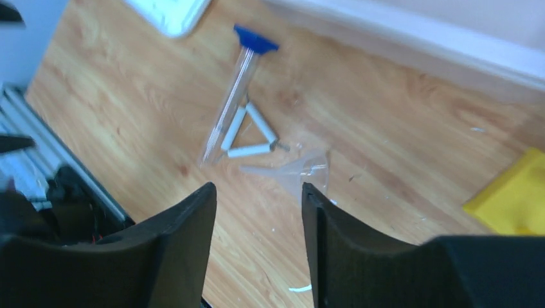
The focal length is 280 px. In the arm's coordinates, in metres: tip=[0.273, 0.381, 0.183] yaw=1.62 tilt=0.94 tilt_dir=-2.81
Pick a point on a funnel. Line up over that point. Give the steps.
Funnel: at (302, 169)
Going straight down, the gripper lands at: (319, 173)
Gap right in the picture ≈ -0.019 m
Gap up in the picture ≈ 0.004 m
Picture right, in the arm's axes = (cos(yaw), sin(yaw)) = (cos(1.62), sin(1.62)) = (-0.049, 0.999)
Picture up, in the arm's axes = (-sin(yaw), cos(yaw)) = (-0.999, -0.049)
Move = gap right · picture right + gap up · picture up = -0.019 · (-0.049, 0.999) + 0.004 · (-0.999, -0.049) = (-0.003, -0.019) m
New position = tip + move = (0.273, 0.381) + (-0.003, -0.019) = (0.270, 0.362) m
Length of the move = √((-0.003)² + (-0.019)²) = 0.019 m
Lined up before moving (within 0.02 m)? 0.019 < 0.02, so yes
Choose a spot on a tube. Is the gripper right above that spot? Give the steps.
Tube: at (230, 106)
Going straight down, the gripper lands at: (319, 173)
Gap right in the picture ≈ -0.107 m
Gap up in the picture ≈ 0.080 m
Picture right, in the arm's axes = (cos(yaw), sin(yaw)) = (cos(1.62), sin(1.62)) = (-0.049, 0.999)
Picture up, in the arm's axes = (-sin(yaw), cos(yaw)) = (-0.999, -0.049)
Move = gap right · picture right + gap up · picture up = -0.107 · (-0.049, 0.999) + 0.080 · (-0.999, -0.049) = (-0.075, -0.111) m
New position = tip + move = (0.273, 0.381) + (-0.075, -0.111) = (0.198, 0.270) m
Length of the move = √((-0.075)² + (-0.111)²) = 0.134 m
Lined up (within 0.02 m)? 0.134 ≥ 0.02, so no
